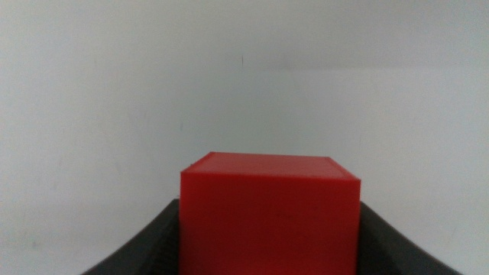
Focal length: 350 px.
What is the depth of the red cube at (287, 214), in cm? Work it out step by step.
Real span ≈ 5.3 cm
Edge pixels: (179, 213), (359, 215)
Apparent span = √((359 − 179)² + (215 − 213)²) = 180 px
Depth = focal length × real span / apparent span = 350 × 5.3 / 180 = 10.3 cm
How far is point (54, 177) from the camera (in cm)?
26.3
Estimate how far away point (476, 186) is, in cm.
25.9
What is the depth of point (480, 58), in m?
0.260
